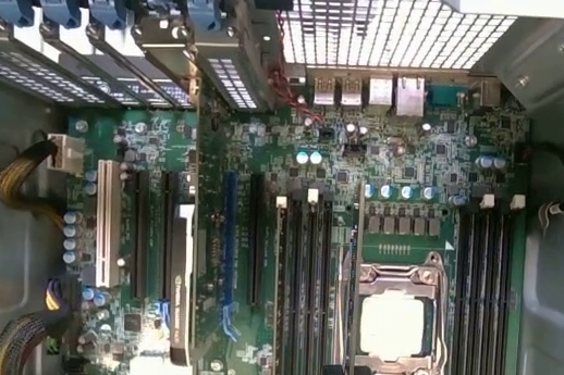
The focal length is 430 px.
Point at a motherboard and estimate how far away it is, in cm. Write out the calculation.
Pixel: (250, 250)
Opposite edges: (83, 285), (522, 274)
Apparent span = √((522 - 83)² + (285 - 274)²) = 439 px
Actual span ≈ 30.5 cm
Depth = focal length · actual span / apparent span = 430 · 30.5 / 439 = 29.9 cm
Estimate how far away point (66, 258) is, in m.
0.292
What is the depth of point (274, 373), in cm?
27.8
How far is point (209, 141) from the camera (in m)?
0.243
